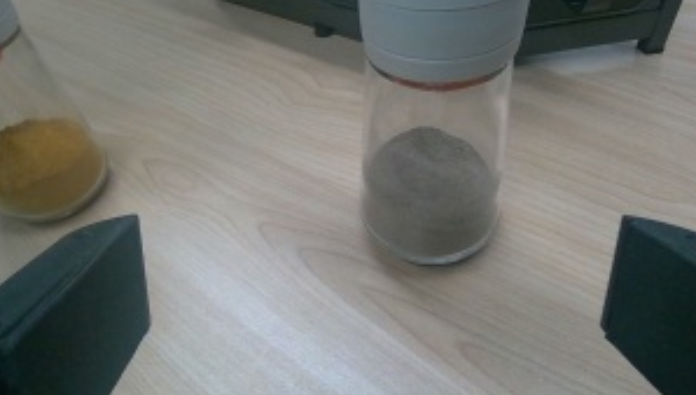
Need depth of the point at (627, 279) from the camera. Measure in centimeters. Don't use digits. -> nine centimetres
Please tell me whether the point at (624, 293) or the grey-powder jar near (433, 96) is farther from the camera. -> the grey-powder jar near (433, 96)
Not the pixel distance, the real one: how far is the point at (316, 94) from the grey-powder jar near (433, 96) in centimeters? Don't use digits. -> eighteen centimetres
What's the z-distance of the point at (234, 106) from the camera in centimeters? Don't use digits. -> thirty-four centimetres
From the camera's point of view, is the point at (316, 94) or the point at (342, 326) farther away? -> the point at (316, 94)
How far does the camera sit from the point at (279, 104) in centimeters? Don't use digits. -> thirty-four centimetres
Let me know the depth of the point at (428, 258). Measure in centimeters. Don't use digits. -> twenty-three centimetres
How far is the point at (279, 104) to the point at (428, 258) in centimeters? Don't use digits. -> sixteen centimetres
